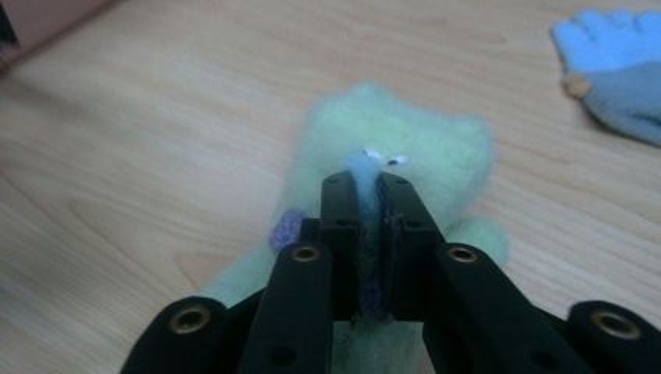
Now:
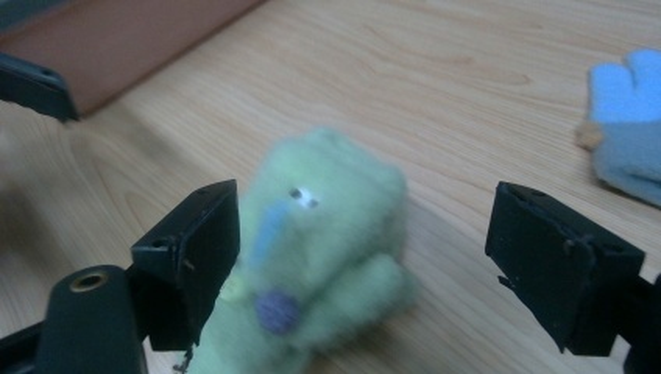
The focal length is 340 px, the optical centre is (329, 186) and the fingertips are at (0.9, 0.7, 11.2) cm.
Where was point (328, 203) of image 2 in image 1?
[416, 162]
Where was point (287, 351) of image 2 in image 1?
[396, 335]
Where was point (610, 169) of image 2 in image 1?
[617, 110]
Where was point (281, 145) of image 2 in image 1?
[323, 102]
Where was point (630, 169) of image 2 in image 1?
[634, 109]
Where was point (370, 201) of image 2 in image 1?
[463, 157]
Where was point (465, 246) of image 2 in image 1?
[510, 201]
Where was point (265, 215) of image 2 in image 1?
[355, 178]
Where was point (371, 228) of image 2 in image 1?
[472, 188]
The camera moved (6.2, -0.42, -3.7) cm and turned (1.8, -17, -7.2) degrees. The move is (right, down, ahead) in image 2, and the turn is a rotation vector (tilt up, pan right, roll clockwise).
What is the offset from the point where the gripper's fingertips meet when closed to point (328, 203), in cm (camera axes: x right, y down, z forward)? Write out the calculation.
In image 1: (416, 162)
Lens distortion: small
With the camera's turn undone = (416, 162) rotated by (-1.8, 17, 7.2) degrees = (538, 190)
Shift in x = 538 - 328 = 210 px
Pixels from centre = 538 - 329 = 209 px
Depth = (focal length * move right - pixels from centre * move ahead) / shift = (340 * 6.2 - 209 * (-3.7)) / 210 = (2108 - (-773.3)) / 210 = 2881.3 / 210 = 13.7 cm
Right of the camera = (x - centre x) * depth / focal length = (328 - 329) * 13.7 / 340 = 0.0 cm
Down from the camera = (y - centre y) * depth / focal length = (203 - 186) * 13.7 / 340 = 0.7 cm
From the fingertips = (right, down, depth) - fingertips = (0.0, 0.7, 13.7) - (0.9, 0.7, 11.2) = (-0.9, 0.0, 2.5) cm
Between the fingers? no
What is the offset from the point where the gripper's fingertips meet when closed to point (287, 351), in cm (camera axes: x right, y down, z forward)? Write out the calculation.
In image 1: (396, 335)
Lens distortion: small
With the camera's turn undone = (396, 335) rotated by (-1.8, 17, 7.2) degrees = (489, 379)
Shift in x = 489 - 287 = 202 px
Pixels from centre = 489 - 329 = 160 px
Depth = (focal length * move right - pixels from centre * move ahead) / shift = (340 * 6.2 - 160 * (-3.7)) / 202 = (2108 - (-592)) / 202 = 2700 / 202 = 13.4 cm
Right of the camera = (x - centre x) * depth / focal length = (287 - 329) * 13.4 / 340 = -1.7 cm
Down from the camera = (y - centre y) * depth / focal length = (351 - 186) * 13.4 / 340 = 6.5 cm
From the fingertips = (right, down, depth) - fingertips = (-1.7, 6.5, 13.4) - (0.9, 0.7, 11.2) = (-2.6, 5.8, 2.2) cm
Between the fingers? no
